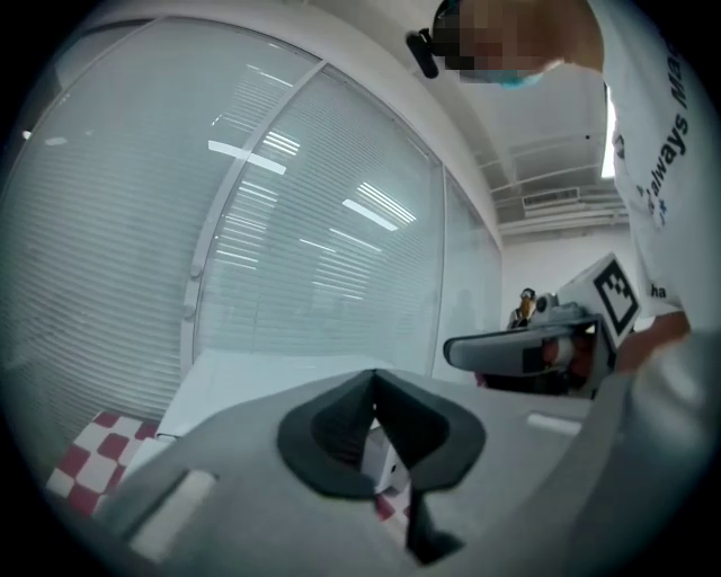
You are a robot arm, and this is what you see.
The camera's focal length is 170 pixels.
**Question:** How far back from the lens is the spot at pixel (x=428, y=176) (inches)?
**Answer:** That's 43.7 inches.

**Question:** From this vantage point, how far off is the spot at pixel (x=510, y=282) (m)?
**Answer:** The camera is 2.630 meters from the spot at pixel (x=510, y=282).

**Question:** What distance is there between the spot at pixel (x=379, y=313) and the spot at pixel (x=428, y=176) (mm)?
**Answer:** Looks like 1116 millimeters.

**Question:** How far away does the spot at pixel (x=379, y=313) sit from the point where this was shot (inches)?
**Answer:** About 29.6 inches.

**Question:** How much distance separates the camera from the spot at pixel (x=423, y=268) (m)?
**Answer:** Somewhere near 0.981 meters.

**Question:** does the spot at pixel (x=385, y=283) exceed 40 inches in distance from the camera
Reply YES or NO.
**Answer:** NO.

